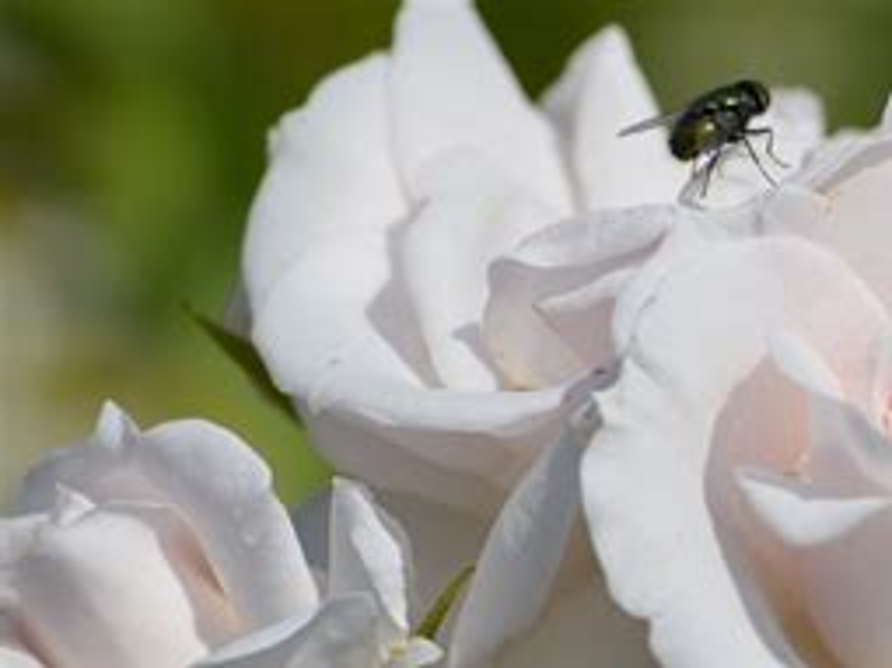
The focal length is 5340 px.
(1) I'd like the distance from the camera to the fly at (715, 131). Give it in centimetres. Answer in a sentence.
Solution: Measured from the camera, the fly at (715, 131) is 35.7 cm away.
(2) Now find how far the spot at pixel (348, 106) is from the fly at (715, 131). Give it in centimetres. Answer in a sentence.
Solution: The segment joining the fly at (715, 131) and the spot at pixel (348, 106) has a length of 2.7 cm.
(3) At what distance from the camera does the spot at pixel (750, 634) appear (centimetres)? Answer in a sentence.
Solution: The spot at pixel (750, 634) lies at roughly 31.7 cm from the camera.
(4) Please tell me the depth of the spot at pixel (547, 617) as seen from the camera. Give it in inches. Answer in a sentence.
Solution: Along the camera's viewing axis, the spot at pixel (547, 617) is 13.1 in out.
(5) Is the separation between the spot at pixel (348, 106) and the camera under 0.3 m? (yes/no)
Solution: No.
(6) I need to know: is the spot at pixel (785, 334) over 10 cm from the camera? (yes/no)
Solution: Yes.
